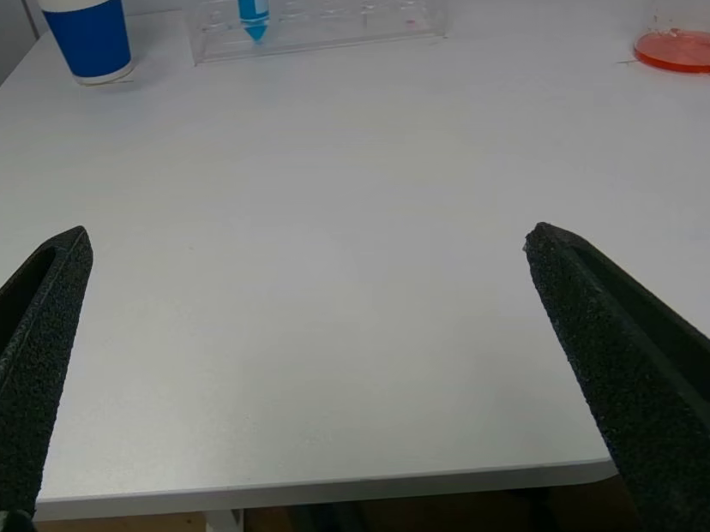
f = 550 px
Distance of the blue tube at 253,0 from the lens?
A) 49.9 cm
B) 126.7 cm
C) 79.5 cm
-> A) 49.9 cm
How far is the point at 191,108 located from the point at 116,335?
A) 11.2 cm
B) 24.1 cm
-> B) 24.1 cm
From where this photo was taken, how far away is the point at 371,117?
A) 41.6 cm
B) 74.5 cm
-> A) 41.6 cm
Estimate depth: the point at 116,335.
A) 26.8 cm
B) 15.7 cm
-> A) 26.8 cm
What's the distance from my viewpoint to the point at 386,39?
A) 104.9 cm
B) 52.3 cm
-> B) 52.3 cm
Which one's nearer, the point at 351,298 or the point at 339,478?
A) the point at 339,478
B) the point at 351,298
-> A) the point at 339,478
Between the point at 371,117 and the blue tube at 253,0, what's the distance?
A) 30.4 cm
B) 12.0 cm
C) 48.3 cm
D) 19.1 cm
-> D) 19.1 cm
